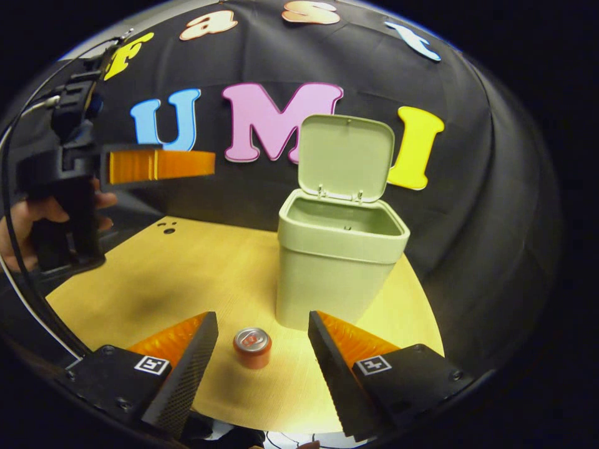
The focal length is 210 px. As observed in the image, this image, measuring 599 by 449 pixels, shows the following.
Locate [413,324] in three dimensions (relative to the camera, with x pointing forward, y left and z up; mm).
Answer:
(386, -303, -274)

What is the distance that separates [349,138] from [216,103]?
0.42m

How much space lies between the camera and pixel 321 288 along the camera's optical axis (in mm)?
309

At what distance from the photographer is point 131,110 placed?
42.0cm

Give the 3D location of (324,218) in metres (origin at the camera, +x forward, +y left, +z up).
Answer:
(0.470, -0.060, 0.016)

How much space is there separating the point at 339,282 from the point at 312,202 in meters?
0.21

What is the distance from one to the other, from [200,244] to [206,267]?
14.8 cm

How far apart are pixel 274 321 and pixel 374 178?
1.332ft

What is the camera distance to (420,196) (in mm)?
580

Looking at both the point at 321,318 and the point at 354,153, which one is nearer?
the point at 321,318

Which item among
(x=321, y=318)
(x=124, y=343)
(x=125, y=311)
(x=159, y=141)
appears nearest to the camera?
(x=321, y=318)

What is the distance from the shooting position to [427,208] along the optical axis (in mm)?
600

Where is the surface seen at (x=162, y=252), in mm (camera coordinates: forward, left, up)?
(570, 468, -108)

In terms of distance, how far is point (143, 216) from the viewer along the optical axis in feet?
2.50

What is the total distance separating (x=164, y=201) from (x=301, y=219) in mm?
655

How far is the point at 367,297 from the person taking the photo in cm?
29.2

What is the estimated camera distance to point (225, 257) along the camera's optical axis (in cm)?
60.0

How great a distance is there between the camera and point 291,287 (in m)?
0.33

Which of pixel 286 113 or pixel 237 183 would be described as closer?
pixel 286 113

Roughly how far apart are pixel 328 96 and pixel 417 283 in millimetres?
668

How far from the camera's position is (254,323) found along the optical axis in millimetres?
385

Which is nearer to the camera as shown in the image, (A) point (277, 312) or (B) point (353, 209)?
(A) point (277, 312)

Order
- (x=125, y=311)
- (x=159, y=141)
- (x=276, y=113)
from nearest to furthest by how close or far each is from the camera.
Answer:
1. (x=125, y=311)
2. (x=276, y=113)
3. (x=159, y=141)
